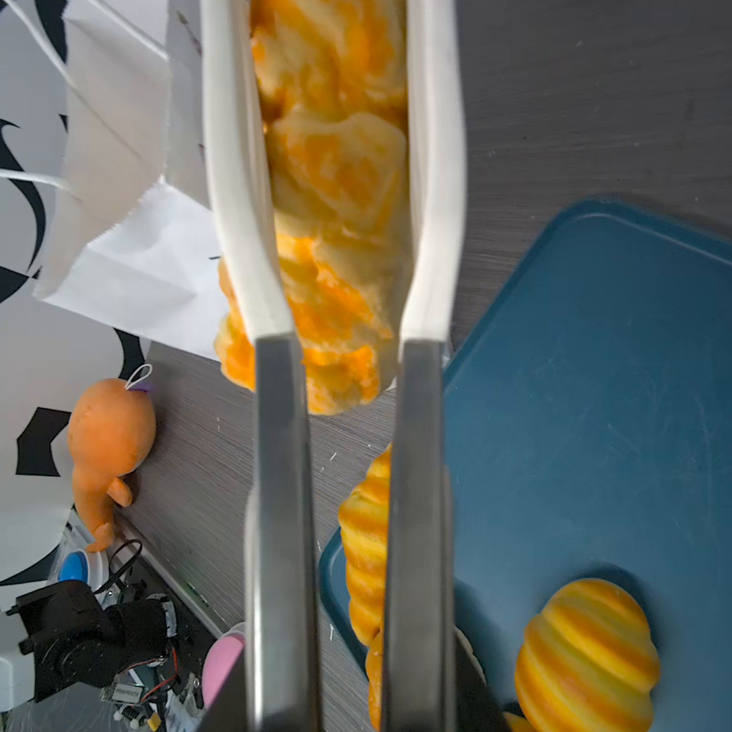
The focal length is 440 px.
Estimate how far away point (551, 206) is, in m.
0.34
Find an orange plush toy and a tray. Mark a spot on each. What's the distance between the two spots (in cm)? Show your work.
Orange plush toy: pixel (110, 419), depth ~ 53.9 cm
Tray: pixel (727, 435), depth ~ 25.2 cm
Gap across the image ~ 51.4 cm
Depth gap = 53.9 - 25.2 = 28.7 cm
Distance = sqrt(gap across the image**2 + depth gap**2) = sqrt(51.4**2 + 28.7**2) = 58.9 cm
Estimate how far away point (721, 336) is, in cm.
26.2
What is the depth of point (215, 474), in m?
0.52
